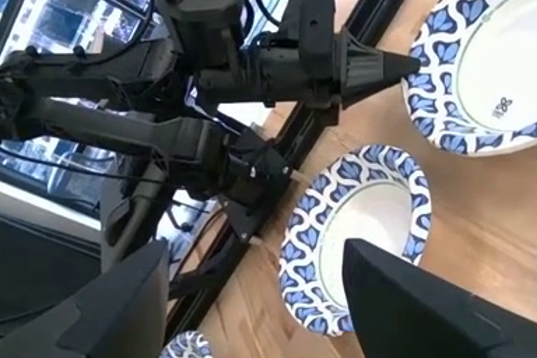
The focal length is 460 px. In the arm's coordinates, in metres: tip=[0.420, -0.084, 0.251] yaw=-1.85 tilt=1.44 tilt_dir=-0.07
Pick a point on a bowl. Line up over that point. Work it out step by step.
Bowl: pixel (364, 200)
Going straight down, the gripper lands: right of the image
Gap right in the image ≈ -0.096 m
Gap up in the image ≈ 0.285 m
Image right, in the arm's axes = (cos(yaw), sin(yaw)) = (cos(-1.85), sin(-1.85)) = (-0.276, -0.961)
Image up, in the arm's axes = (-sin(yaw), cos(yaw)) = (0.961, -0.276)
Move = gap right * image right + gap up * image up = -0.096 * (-0.276, -0.961) + 0.285 * (0.961, -0.276) = (0.300, 0.014) m
New position = tip + move = (0.420, -0.084) + (0.300, 0.014) = (0.720, -0.070) m
Length of the move = sqrt(0.300^2 + 0.014^2) = 0.300 m
Already lined up (within 0.02 m)? 0.300 >= 0.02, so no
